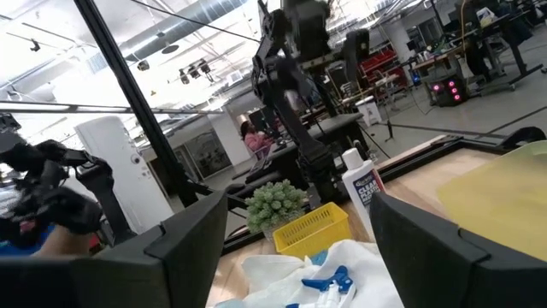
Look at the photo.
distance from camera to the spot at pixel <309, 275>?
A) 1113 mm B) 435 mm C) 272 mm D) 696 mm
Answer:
B
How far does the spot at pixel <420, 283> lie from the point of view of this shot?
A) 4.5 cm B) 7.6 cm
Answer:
B
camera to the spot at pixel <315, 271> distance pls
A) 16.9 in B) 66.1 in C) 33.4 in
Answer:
A
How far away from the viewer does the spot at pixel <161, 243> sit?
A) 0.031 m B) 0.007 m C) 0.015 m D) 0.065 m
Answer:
D
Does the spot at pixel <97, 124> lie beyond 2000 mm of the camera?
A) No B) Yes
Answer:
B
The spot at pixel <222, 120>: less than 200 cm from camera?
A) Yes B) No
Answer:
B
